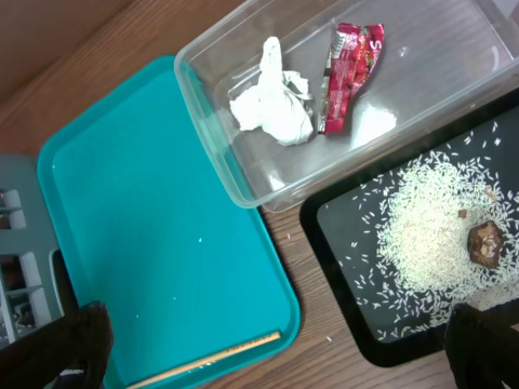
On the wrist cam picture, the red wrapper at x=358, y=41 is away from where the fingers aim, vertically, by 6.3 cm up.
The white tissue sits 32.7 cm from the gripper's fingertips.
The left-right offset of the red wrapper with respect to the end effector is 8.5 cm to the right.
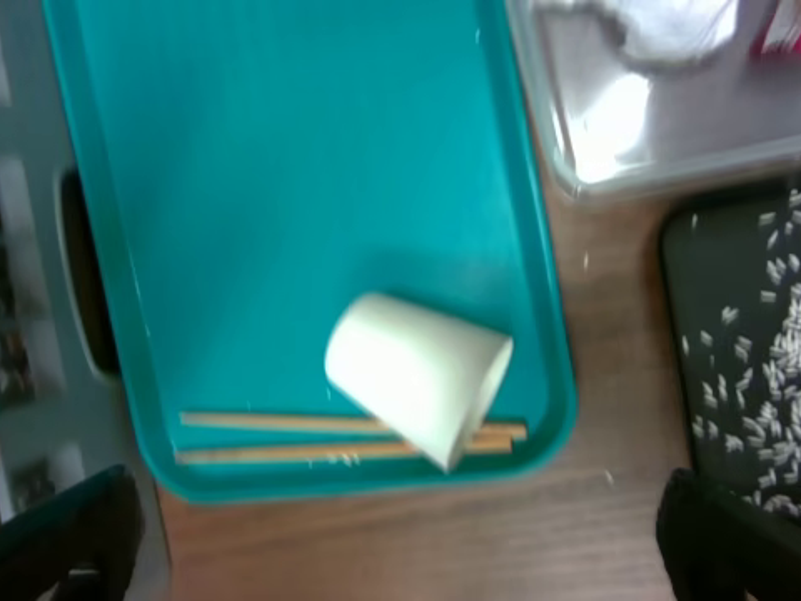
The white cup at x=414, y=361 sits 17.3 cm from the gripper's fingertips.
The left-right offset of the chopstick at x=192, y=418 with respect to the end effector is 14.8 cm to the left.
